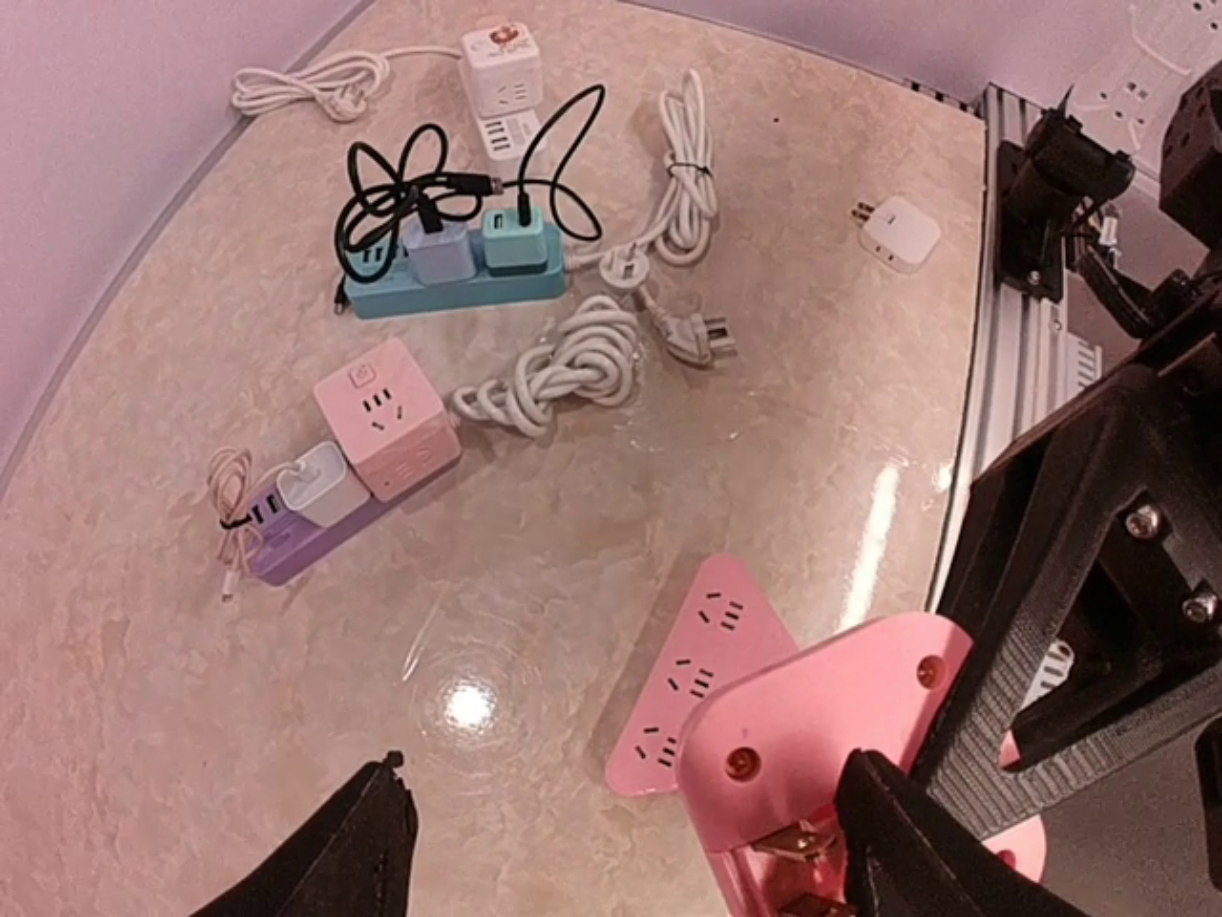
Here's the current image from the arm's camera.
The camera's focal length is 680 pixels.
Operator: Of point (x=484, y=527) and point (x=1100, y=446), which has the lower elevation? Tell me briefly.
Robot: Of point (x=484, y=527) and point (x=1100, y=446), point (x=484, y=527) is lower.
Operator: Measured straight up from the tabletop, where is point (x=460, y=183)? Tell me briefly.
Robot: Measured up from the tabletop, point (x=460, y=183) is at 102 mm.
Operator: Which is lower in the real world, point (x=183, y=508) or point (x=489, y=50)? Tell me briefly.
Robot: Of point (x=183, y=508) and point (x=489, y=50), point (x=183, y=508) is lower.
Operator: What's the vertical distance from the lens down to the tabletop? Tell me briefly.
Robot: The lens's height over the tabletop is 408 mm.
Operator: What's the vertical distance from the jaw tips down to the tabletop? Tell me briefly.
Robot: To bring its tips level with the tabletop, the hand must descend 302 mm.
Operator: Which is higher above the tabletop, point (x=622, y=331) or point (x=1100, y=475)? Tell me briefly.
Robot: The one that's higher is point (x=1100, y=475).
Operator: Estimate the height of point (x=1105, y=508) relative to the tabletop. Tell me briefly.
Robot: Point (x=1105, y=508) is 321 mm above the tabletop.
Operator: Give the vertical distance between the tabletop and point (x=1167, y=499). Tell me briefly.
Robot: Point (x=1167, y=499) is 324 mm above the tabletop.
